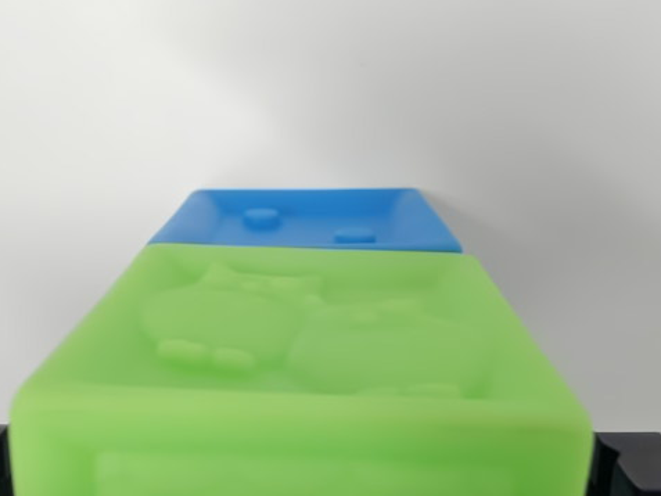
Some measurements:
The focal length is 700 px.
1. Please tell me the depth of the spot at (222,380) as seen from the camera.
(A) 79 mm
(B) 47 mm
A
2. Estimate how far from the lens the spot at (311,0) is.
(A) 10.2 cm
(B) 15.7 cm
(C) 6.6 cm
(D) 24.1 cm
B
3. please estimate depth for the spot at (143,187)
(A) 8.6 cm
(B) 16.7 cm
B
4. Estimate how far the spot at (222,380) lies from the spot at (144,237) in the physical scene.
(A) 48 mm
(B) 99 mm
B
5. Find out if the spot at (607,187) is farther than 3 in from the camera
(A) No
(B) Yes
B
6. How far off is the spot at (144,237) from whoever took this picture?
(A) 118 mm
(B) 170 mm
B
